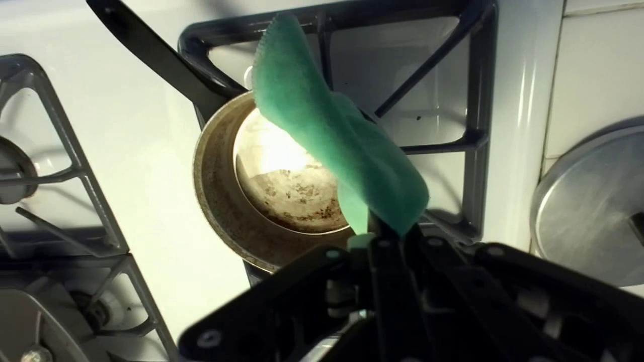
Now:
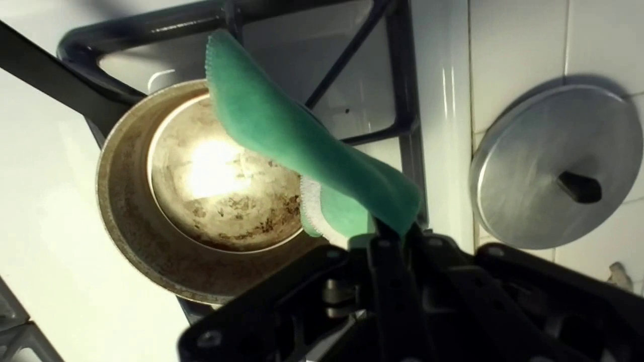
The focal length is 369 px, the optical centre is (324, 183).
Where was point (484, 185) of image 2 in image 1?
[546, 210]
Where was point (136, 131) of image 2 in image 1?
[229, 118]
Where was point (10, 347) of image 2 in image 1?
[113, 270]
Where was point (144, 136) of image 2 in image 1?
[234, 121]
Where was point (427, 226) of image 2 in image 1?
[480, 240]
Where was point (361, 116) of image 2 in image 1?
[431, 125]
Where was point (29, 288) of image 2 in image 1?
[131, 227]
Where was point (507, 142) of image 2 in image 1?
[579, 172]
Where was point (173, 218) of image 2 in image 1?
[248, 193]
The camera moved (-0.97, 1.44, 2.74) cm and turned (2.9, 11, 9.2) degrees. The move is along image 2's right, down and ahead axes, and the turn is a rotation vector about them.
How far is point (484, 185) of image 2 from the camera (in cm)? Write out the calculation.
Same point in image 1: (546, 210)
Lens distortion: small
Corrected for the turn = (546, 210) rotated by (-2.9, -11, -9.2) degrees = (462, 198)
Parallax in x = 462 - 484 = -22 px
Pixels from centre = 462 - 324 = 138 px
Depth = (focal length · move right - pixels from centre · move ahead) / parallax = (369 · (-0.97) - 138 · 2.74) / (-22) = (-357.93 - 378.12) / (-22) = -736.05 / (-22) = 33.5 cm
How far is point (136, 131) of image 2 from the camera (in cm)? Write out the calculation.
Same point in image 1: (229, 118)
Lens distortion: small
Corrected for the turn = (229, 118) rotated by (-2.9, -11, -9.2) degrees = (141, 156)
Parallax in y = 156 - 131 = 25 px
Pixels from centre = 156 - 183 = -27 px
Depth = (focal length · move down - pixels from centre · move ahead) / parallax = (369 · 1.44 - (-27) · 2.74) / 25 = (531.36 - (-73.98)) / 25 = 605.34 / 25 = 24.2 cm
